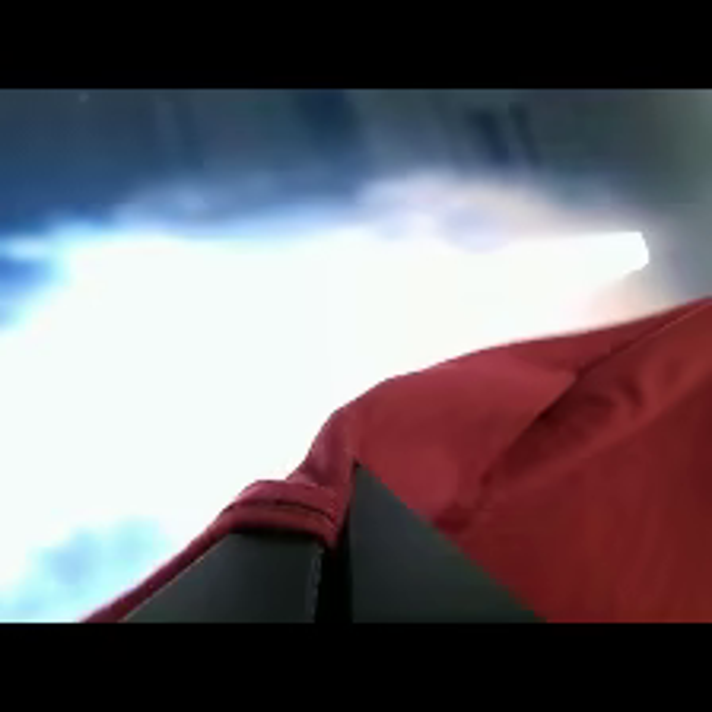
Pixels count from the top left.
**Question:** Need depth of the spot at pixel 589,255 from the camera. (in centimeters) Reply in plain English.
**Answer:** From the lens, the spot at pixel 589,255 is about 62 cm away.

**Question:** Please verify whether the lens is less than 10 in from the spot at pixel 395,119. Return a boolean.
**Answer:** false

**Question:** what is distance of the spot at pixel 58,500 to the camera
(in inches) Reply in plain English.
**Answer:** The estimated depth of the spot at pixel 58,500 from the camera is 14 in.

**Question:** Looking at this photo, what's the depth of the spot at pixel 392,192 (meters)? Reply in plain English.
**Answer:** In camera coordinates, the spot at pixel 392,192 has a depth of 0.53 m.

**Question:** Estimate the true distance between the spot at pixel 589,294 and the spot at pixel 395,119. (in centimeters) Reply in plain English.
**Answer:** The distance separating the spot at pixel 589,294 and the spot at pixel 395,119 is roughly 21 cm.

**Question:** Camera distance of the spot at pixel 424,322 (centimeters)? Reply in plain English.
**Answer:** The spot at pixel 424,322 is at a depth of 51 cm.

